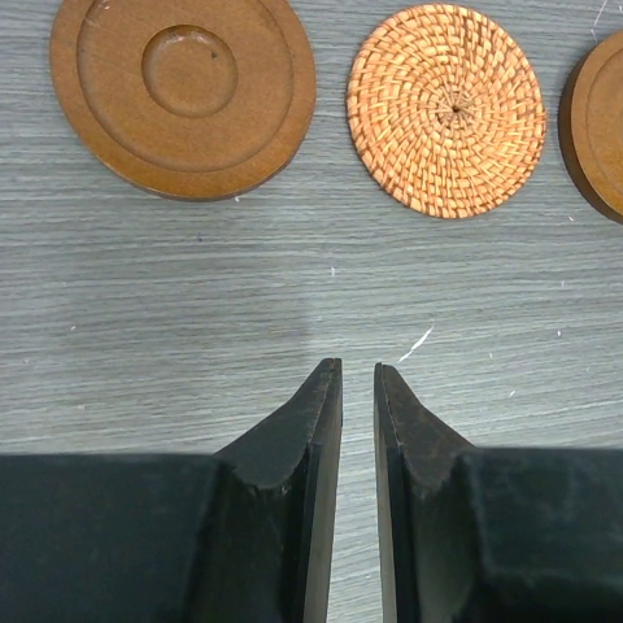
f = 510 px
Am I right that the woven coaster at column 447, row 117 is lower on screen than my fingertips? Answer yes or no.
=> No.
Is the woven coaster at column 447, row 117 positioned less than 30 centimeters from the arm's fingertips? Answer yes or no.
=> Yes
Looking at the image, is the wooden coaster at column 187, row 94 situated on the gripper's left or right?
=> Should be left.
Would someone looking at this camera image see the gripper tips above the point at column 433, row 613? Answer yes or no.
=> Yes.
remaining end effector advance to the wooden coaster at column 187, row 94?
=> Approximately 13.4 centimeters.
